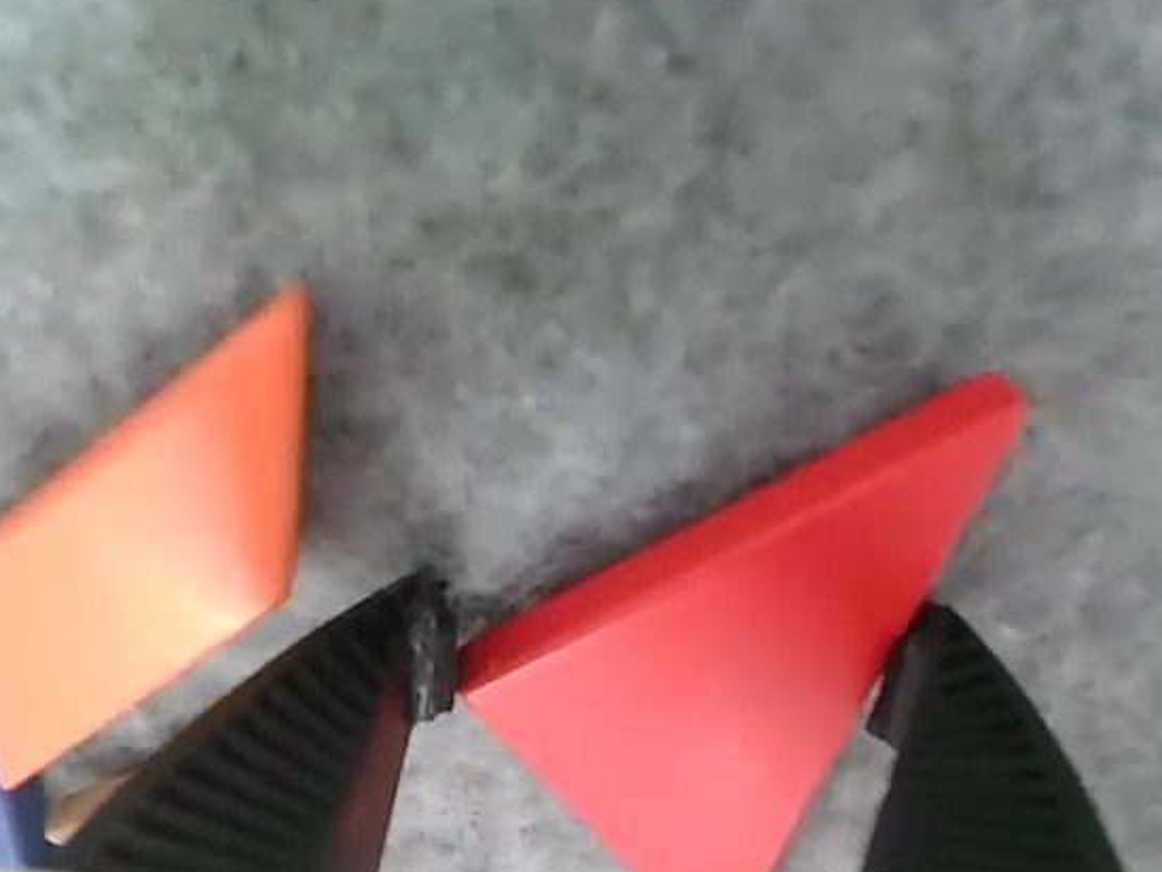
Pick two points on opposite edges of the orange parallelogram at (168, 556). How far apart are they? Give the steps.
Real size ~ 2.5 cm
Opposite edges: (83, 451), (232, 635)
Size in the image = sqrt((232 - 83)**2 + (635 - 451)**2) = 237 px
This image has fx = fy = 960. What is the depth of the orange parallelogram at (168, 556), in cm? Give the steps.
Distance from the camera = focal length * real size / size in the image = 960 * 2.5 / 237 = 10.1 cm
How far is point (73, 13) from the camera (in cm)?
7.8
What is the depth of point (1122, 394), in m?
0.096
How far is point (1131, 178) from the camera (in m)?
0.084
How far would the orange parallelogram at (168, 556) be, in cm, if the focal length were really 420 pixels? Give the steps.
Distance from the camera = focal length * real size / size in the image = 420 * 2.5 / 237 = 4.4 cm
